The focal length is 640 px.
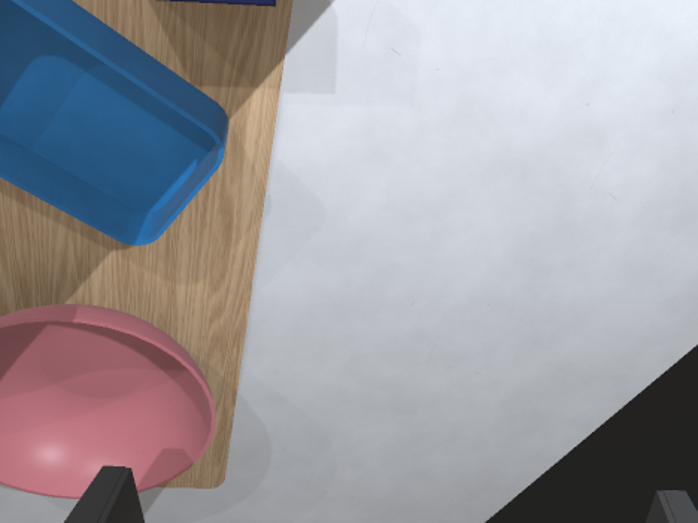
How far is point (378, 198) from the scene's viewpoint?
0.441 meters

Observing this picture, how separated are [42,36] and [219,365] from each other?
0.885ft

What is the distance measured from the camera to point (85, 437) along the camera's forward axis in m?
0.531

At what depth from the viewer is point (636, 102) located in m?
0.409

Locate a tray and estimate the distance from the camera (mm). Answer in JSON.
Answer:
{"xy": [66, 106], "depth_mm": 382}

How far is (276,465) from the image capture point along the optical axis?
608mm

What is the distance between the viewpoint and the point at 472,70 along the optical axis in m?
0.389

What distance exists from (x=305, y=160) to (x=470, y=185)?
11.5 cm

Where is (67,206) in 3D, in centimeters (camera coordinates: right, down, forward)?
(-16.3, -3.2, 38.6)

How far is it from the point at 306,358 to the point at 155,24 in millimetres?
278

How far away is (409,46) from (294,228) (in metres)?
0.148

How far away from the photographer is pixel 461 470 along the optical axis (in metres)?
0.637

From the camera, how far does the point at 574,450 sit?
1.793 meters

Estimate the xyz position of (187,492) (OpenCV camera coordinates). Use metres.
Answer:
(-0.149, 0.214, 0.620)

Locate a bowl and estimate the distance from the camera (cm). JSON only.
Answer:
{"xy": [69, 400], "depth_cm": 52.4}

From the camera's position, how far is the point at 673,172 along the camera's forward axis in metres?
0.444
